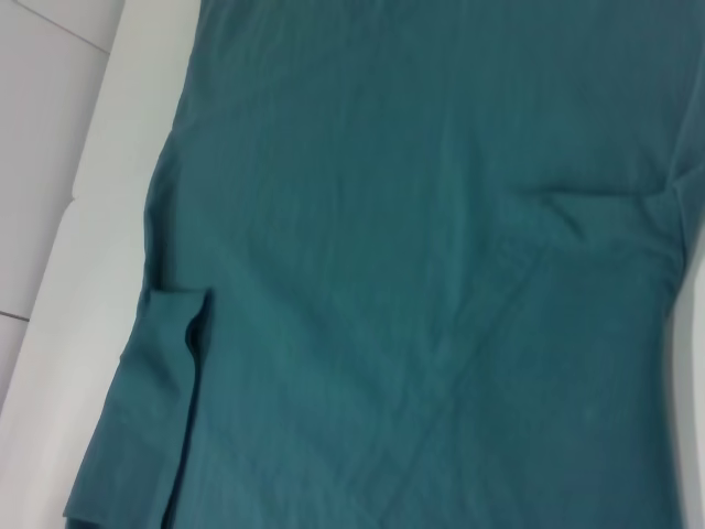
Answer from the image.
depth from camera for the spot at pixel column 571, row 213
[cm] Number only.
30.9
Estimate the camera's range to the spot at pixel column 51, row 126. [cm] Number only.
86.7
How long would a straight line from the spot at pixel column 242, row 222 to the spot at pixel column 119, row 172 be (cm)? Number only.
30.3
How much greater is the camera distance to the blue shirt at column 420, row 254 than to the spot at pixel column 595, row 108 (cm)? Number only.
5.3
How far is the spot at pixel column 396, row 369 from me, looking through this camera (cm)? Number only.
35.7
